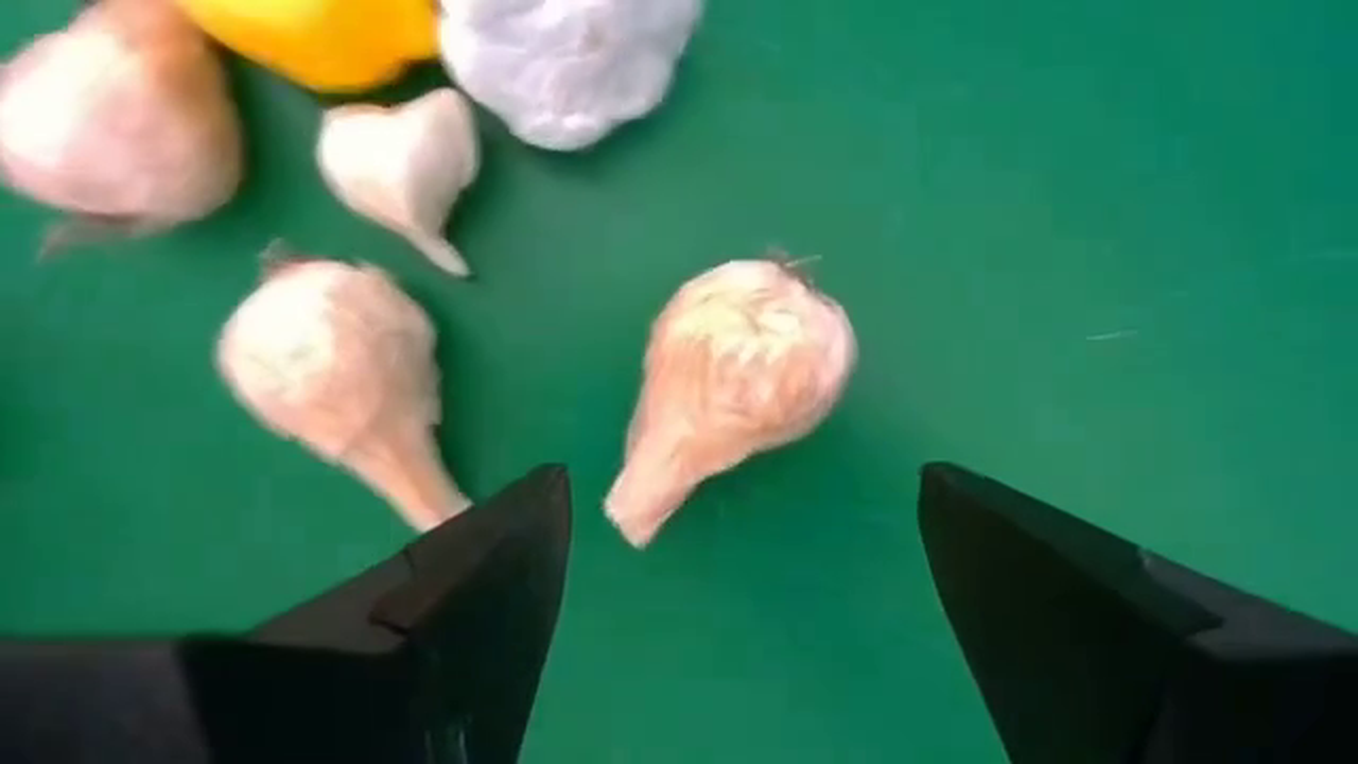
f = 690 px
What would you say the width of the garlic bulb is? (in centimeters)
3.5 cm
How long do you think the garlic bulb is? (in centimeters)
5.2 cm
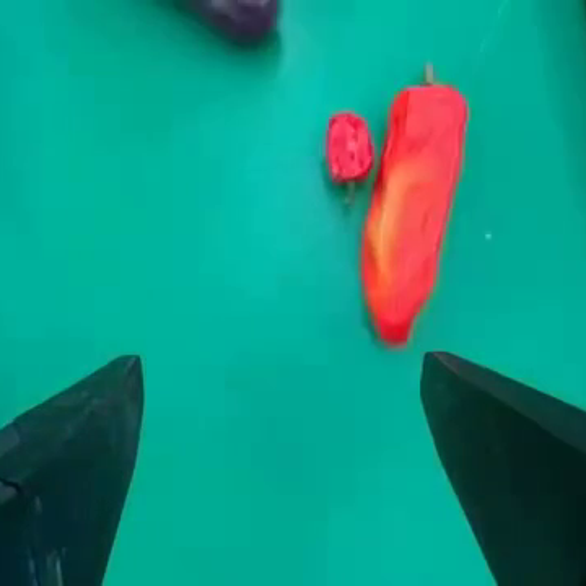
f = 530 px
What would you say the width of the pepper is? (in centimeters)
3.7 cm
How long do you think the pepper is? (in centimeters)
13.1 cm
